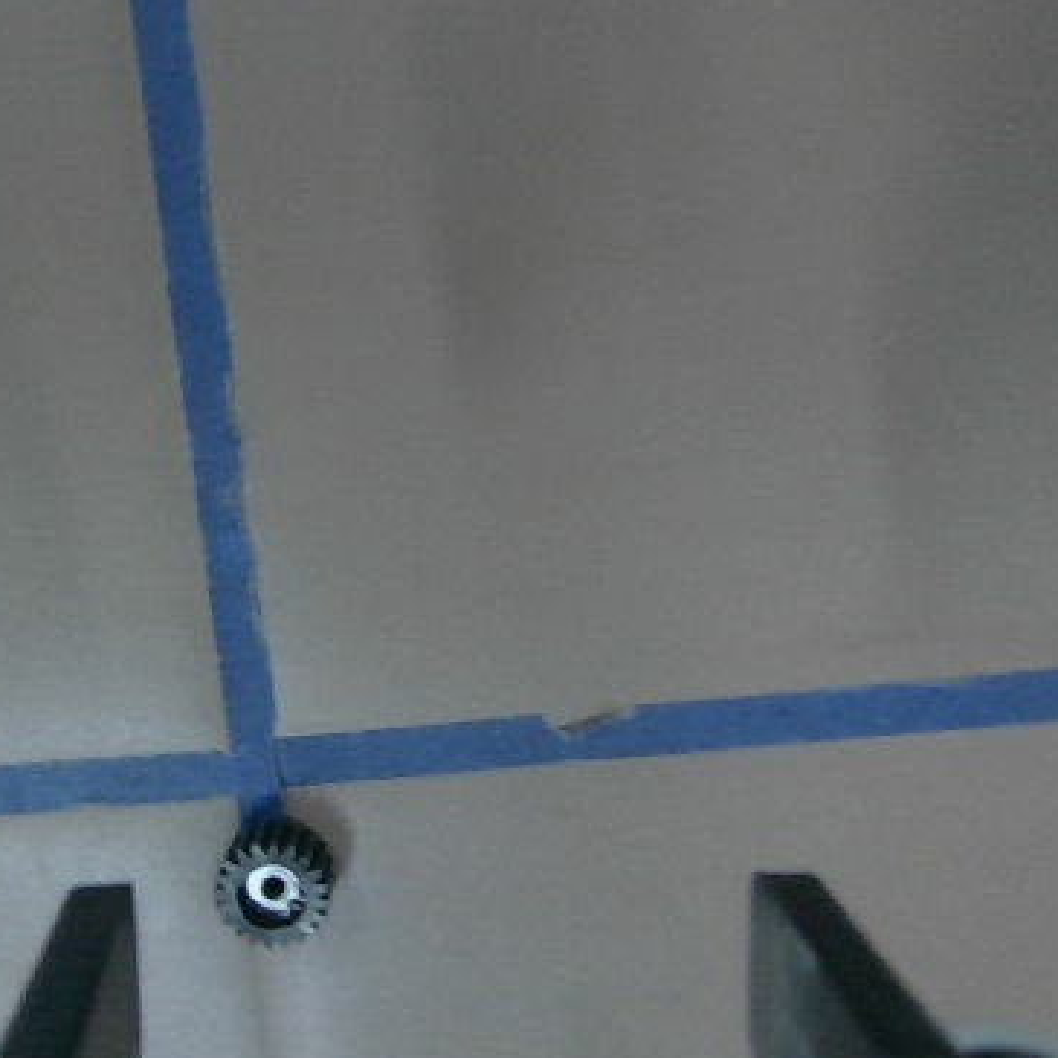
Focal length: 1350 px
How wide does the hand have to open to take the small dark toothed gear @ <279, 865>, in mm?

22 millimeters

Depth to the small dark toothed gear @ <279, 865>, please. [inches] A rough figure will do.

10 inches

